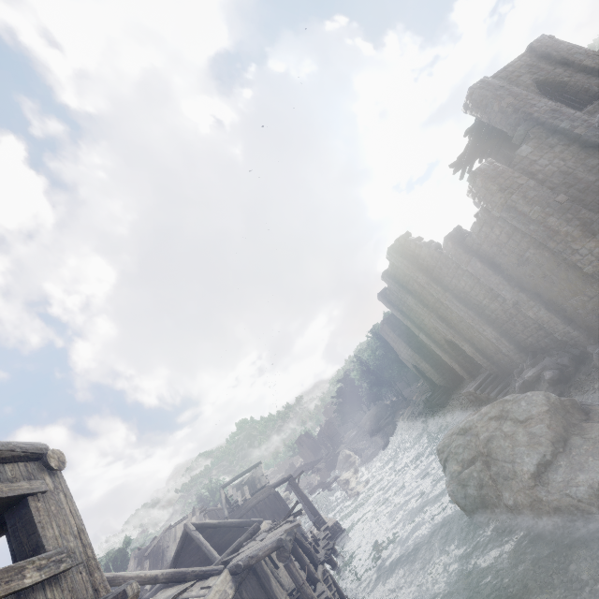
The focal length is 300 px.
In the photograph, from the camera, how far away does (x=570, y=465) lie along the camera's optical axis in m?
9.82

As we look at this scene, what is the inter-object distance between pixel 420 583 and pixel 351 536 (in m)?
13.6

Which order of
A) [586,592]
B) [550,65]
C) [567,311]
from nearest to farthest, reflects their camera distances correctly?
[586,592], [567,311], [550,65]

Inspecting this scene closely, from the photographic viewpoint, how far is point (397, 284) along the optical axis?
2756 centimetres

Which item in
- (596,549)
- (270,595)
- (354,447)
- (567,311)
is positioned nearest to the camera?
(596,549)

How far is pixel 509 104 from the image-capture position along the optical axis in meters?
15.2

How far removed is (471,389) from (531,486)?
50.2ft

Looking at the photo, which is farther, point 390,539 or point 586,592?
point 390,539

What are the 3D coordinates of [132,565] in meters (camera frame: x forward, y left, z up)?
(28.06, 15.65, -24.95)

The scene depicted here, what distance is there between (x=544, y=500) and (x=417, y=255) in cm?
1596

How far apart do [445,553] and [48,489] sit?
53.4ft

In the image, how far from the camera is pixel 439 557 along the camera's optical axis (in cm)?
1380

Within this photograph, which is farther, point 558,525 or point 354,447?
point 354,447

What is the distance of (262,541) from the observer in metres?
13.6

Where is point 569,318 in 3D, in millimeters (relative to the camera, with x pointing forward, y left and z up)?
(15320, -13812, -981)

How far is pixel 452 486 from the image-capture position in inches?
563

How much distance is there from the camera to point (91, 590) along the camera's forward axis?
4535mm

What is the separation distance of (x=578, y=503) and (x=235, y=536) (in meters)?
19.6

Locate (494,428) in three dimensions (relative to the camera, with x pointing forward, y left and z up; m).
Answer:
(12.73, -8.30, -5.47)

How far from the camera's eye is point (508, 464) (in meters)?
11.7

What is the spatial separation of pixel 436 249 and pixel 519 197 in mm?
7705

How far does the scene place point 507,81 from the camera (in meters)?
16.3

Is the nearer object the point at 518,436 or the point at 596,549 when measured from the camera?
the point at 596,549
